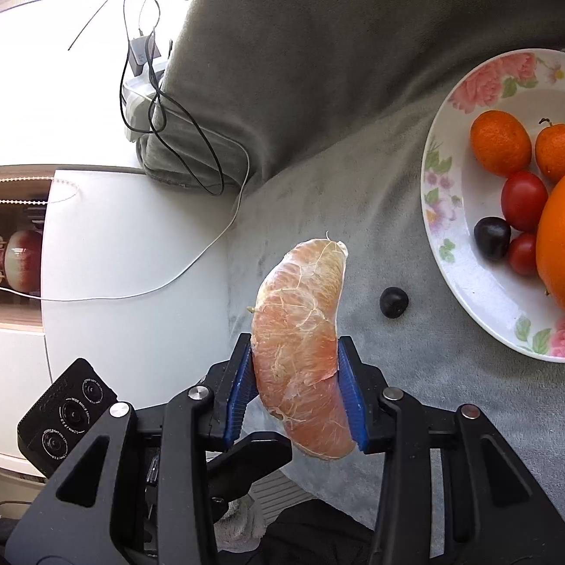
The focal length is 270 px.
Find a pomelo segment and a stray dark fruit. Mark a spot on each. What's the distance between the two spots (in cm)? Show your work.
Pomelo segment: pixel (299, 348), depth ≈ 10.3 cm
Stray dark fruit: pixel (393, 302), depth ≈ 18.8 cm
Difference in the image plane ≈ 7.3 cm
Depth difference = 18.8 − 10.3 = 8.5 cm
Total distance = √(difference in the image plane² + depth difference²) = √(7.3² + 8.5²) = 11.2 cm
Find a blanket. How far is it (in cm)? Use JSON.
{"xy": [421, 391], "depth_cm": 17.3}
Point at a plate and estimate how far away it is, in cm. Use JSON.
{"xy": [482, 300], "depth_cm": 12.2}
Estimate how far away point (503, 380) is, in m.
0.120
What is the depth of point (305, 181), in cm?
30.8
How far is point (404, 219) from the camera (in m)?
0.196
